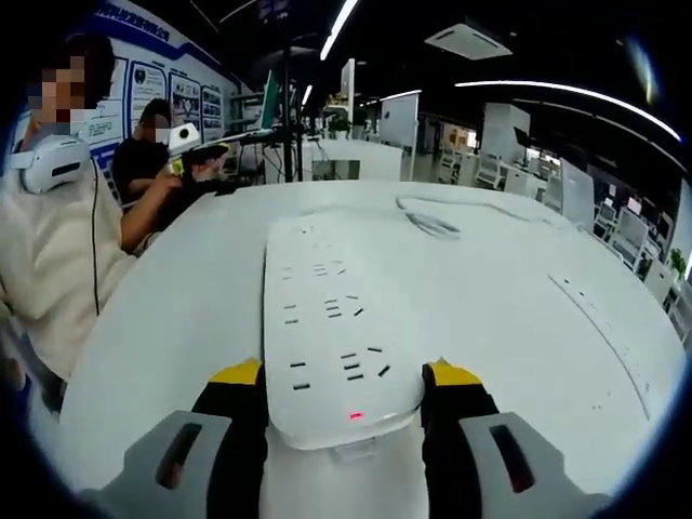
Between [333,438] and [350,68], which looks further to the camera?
[350,68]

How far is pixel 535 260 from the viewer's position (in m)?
0.265

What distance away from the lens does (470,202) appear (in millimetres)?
472

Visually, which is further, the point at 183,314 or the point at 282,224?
the point at 282,224

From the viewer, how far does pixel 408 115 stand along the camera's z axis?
195.6cm

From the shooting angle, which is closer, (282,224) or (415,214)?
(282,224)

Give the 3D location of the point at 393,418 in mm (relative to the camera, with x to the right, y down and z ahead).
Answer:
(20, 65, 77)

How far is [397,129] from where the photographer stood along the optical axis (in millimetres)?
2226

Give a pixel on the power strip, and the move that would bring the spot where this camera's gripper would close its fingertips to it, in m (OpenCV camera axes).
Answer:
[333,335], offset (-0.017, -0.017, -0.013)

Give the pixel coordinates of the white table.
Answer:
(519,324)

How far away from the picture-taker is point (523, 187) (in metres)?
2.363

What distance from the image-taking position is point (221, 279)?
0.666 ft

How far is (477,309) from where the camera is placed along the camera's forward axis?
0.180 meters

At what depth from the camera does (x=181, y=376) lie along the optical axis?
110 mm

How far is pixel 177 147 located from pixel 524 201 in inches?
40.80

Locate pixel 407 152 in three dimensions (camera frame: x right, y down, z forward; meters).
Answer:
(0.642, -1.143, 2.113)

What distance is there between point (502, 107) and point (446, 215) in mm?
6090

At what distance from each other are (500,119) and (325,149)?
5.092 meters

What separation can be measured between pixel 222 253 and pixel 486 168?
4046 mm
